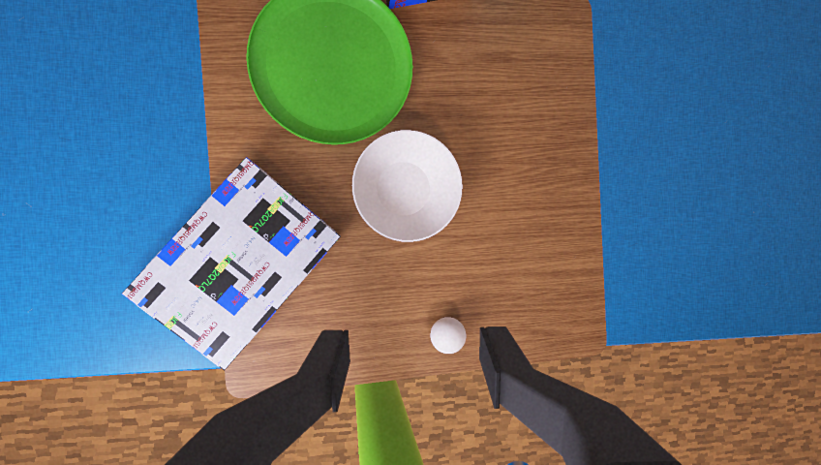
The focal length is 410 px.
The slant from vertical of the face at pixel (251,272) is 90°.
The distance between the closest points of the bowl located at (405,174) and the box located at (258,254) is 3.3cm.
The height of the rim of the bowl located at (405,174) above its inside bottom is 3.3cm.
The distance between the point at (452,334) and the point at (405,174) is 18.3cm.
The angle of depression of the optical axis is 81°.
